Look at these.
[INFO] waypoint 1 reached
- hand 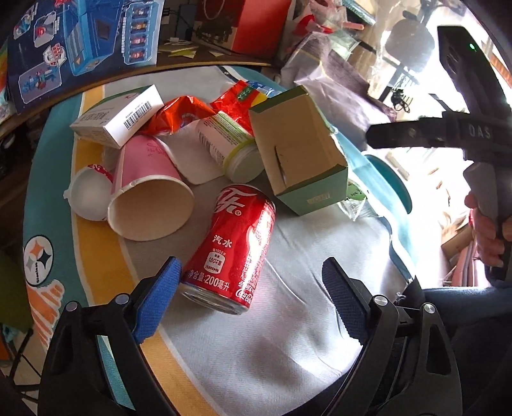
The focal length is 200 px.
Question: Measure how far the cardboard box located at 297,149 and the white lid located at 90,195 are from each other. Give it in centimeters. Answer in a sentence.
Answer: They're about 20.2 cm apart.

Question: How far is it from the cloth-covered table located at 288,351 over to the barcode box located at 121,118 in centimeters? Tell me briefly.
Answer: Close to 26.0 cm.

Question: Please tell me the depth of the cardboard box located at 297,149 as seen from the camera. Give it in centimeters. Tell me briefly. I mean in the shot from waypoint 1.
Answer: Depth: 14.5 cm.

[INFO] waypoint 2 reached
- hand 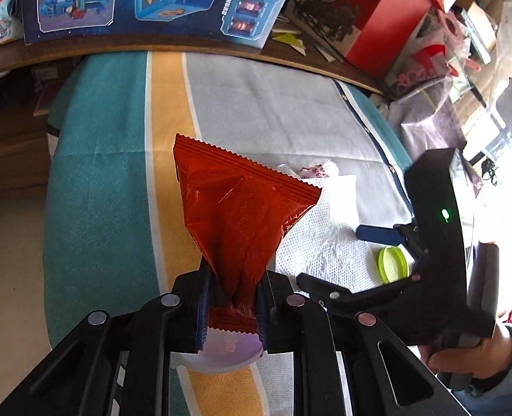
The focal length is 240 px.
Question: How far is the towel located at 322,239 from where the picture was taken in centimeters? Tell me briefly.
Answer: Estimated at 23.1 cm.

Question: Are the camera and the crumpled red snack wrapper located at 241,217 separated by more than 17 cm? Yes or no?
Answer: No.

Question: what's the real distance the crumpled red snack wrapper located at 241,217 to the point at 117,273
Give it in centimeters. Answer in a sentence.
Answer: My estimate is 11.4 cm.

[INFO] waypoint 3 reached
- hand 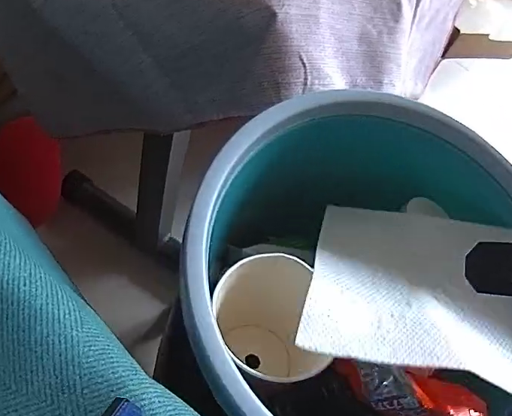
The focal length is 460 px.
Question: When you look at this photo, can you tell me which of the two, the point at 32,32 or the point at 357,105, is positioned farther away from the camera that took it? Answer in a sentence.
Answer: The point at 32,32 is more distant.

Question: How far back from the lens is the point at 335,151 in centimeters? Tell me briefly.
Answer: Looks like 29.7 cm.

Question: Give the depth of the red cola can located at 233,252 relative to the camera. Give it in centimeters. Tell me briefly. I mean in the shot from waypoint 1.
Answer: 12.2 cm, roughly.

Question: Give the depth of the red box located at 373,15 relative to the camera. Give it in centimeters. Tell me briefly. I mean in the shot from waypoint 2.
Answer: Roughly 37.7 cm from the viewpoint.

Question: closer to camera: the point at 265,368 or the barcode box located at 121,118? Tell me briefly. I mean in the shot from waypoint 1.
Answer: The point at 265,368, by the look of it.

